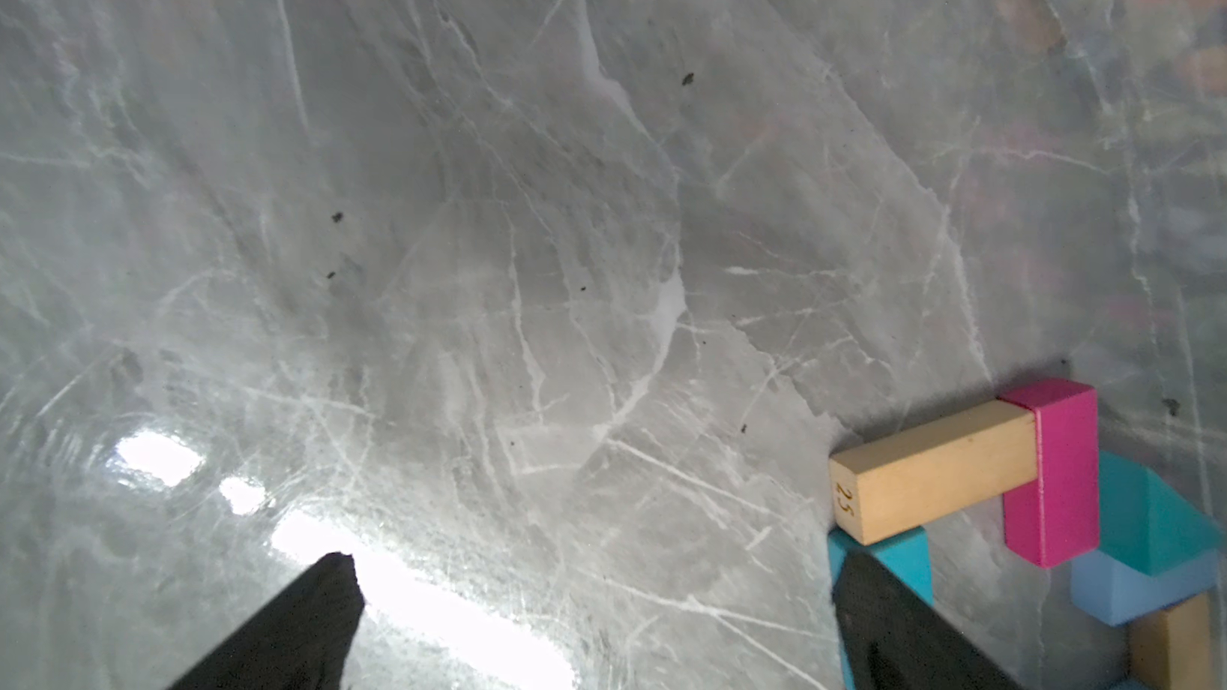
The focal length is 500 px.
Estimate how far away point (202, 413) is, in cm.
12.8
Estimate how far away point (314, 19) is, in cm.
12.5
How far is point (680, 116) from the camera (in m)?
0.151
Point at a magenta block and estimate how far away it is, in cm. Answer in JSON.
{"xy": [1051, 509], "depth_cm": 18.6}
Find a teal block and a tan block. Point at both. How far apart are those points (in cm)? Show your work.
Teal block: at (1156, 531), depth: about 17.9 cm
Tan block: at (907, 478), depth: about 16.9 cm
Offset in the image plane: about 9.7 cm
Depth offset = 17.9 - 16.9 = 1.0 cm
Total distance = sqrt(offset in the image plane^2 + depth offset^2) = sqrt(9.7^2 + 1.0^2) = 9.8 cm
